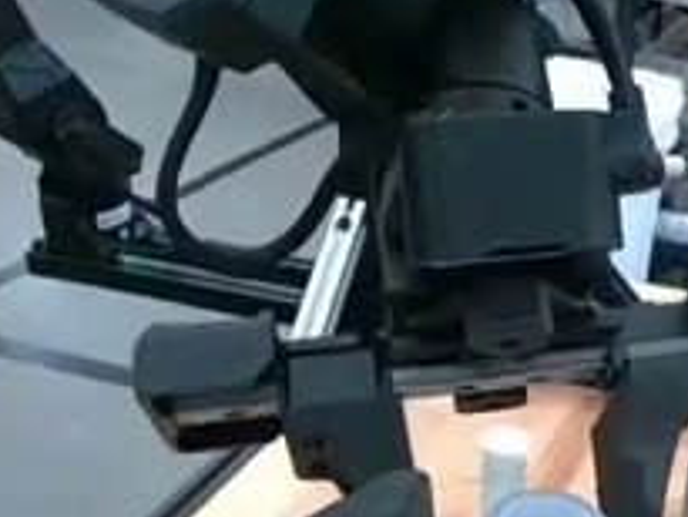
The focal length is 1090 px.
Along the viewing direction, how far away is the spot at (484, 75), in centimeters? Looks like 29.3 cm.
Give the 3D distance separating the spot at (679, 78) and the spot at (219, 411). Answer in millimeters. Best guess: 2596 mm.
